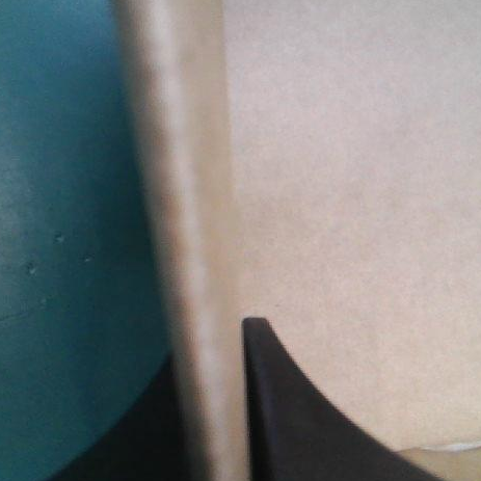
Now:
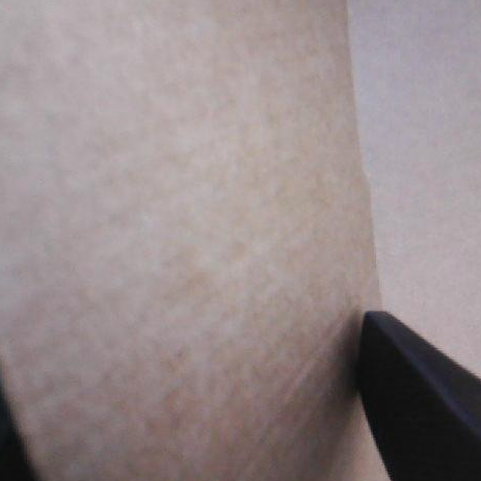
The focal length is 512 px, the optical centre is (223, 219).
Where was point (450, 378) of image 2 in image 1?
on the gripper
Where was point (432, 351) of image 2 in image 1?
on the gripper
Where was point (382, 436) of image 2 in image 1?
on the gripper
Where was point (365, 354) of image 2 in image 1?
on the gripper
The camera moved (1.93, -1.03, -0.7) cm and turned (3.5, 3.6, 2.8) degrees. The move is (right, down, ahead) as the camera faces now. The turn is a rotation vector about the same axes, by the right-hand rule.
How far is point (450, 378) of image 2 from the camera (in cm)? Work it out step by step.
In image 1: it moves with the camera, so can't triangulate
Estimated depth ≈ 8.7 cm
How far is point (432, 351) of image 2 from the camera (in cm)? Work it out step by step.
In image 1: it moves with the camera, so can't triangulate
Estimated depth ≈ 9.7 cm
